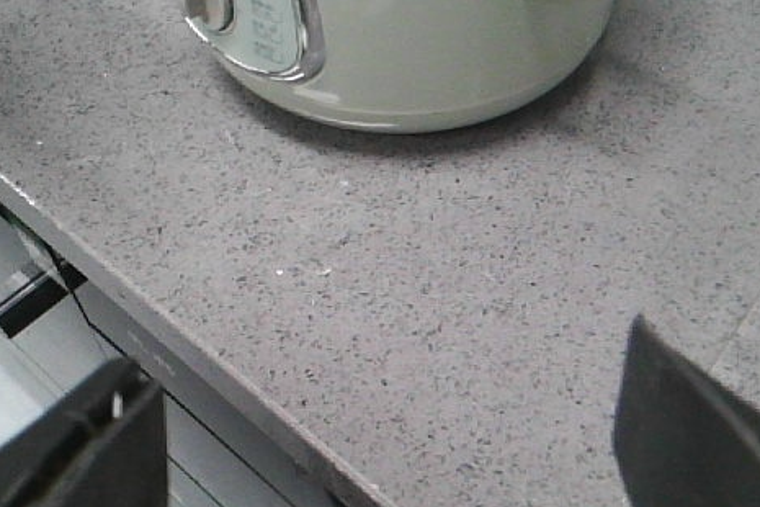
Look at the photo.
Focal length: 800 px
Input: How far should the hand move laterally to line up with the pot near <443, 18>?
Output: right by 2.7 cm
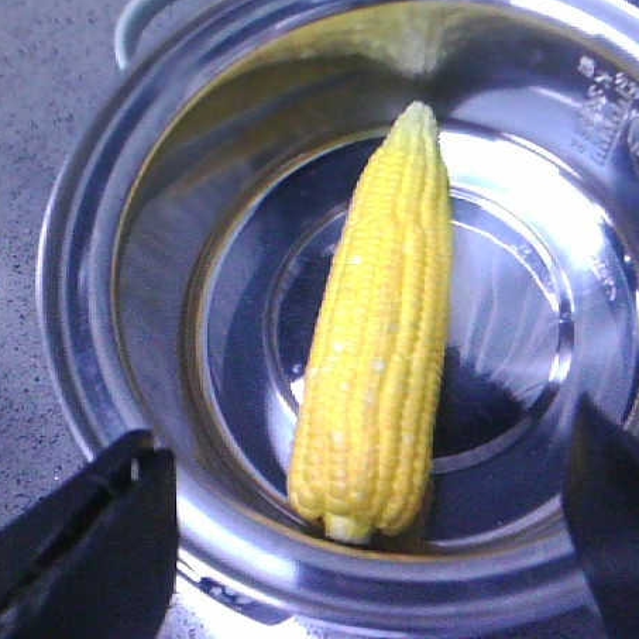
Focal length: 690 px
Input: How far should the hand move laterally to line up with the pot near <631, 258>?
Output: right by 10.7 cm
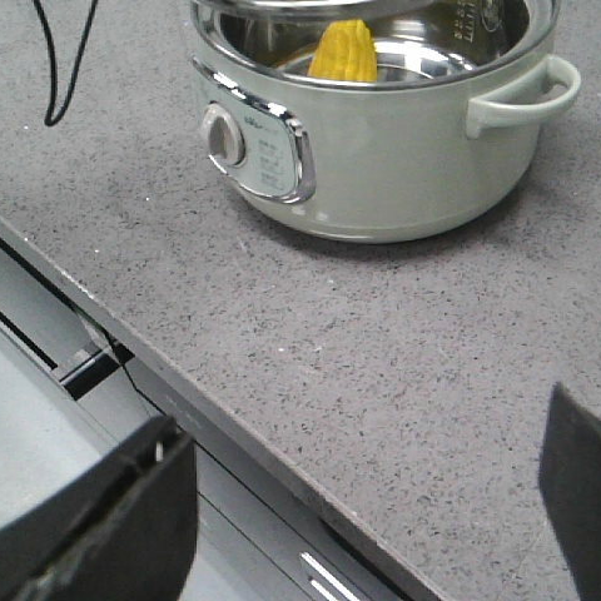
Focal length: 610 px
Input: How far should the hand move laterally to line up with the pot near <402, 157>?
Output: right by 2.4 cm
